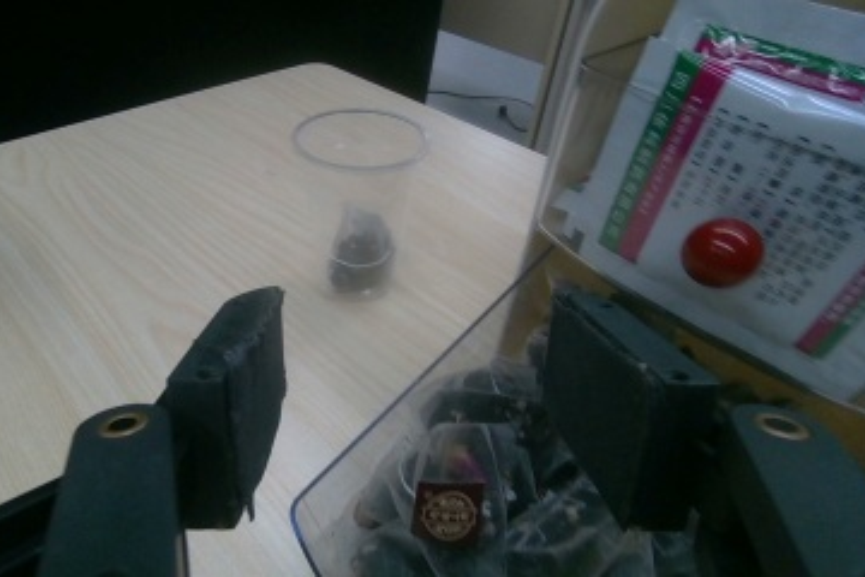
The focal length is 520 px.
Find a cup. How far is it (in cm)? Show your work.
Position in the image: (361, 147)
Edges: (360, 109), (360, 296)
Size in pixels = 296 − 109 = 187 px
Actual size ≈ 10.6 cm
Depth = focal length × actual size / size in pixels = 520 × 10.6 / 187 = 29.5 cm
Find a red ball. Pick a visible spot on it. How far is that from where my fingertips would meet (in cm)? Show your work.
Where the fingertips would meet: pixel (407, 328), depth ≈ 11.2 cm
Red ball: pixel (722, 246), depth ≈ 12.5 cm
Ahead = object depth − fingertip depth = 12.5 − 11.2 = 1.3 cm
Right of the fingertips ≈ 7.7 cm
Down from the fingertips ≈ -1.9 cm
Straight-line distance = √(ahead² + right² + down²) = √(1.3² + 7.7² + (-1.9)²) = 8.0 cm
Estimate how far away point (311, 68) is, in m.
0.599
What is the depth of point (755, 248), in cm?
12.4
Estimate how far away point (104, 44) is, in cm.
76.6
